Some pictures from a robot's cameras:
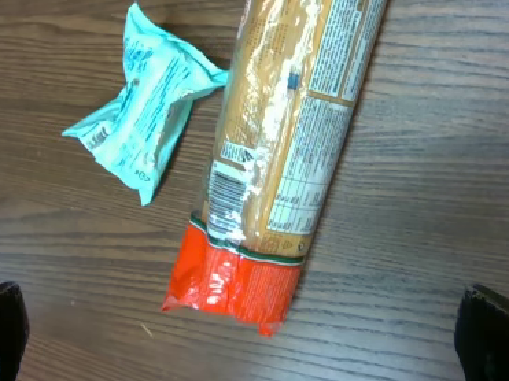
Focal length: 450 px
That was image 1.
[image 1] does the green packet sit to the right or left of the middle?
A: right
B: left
B
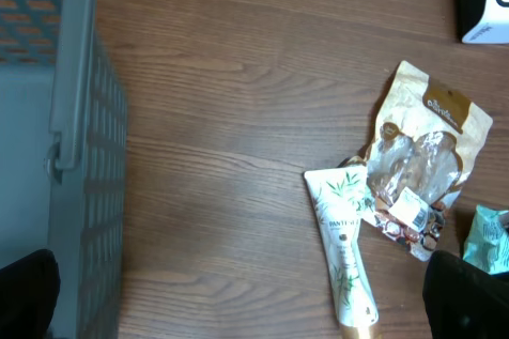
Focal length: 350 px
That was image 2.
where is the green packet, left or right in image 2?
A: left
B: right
B
